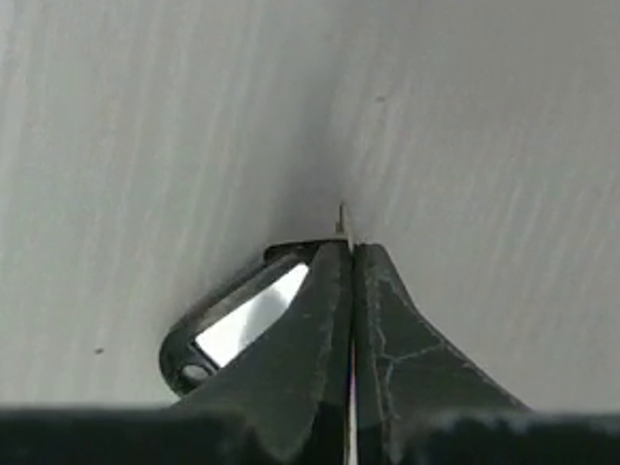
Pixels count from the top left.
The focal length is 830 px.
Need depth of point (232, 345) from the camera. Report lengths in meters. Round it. 0.17 meters.
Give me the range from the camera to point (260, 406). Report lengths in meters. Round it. 0.08 meters.
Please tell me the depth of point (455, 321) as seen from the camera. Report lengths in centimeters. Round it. 18 centimeters.
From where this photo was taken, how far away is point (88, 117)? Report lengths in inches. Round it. 6 inches.
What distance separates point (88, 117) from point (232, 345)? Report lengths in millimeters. 53 millimeters.
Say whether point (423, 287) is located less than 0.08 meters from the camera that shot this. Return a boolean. False
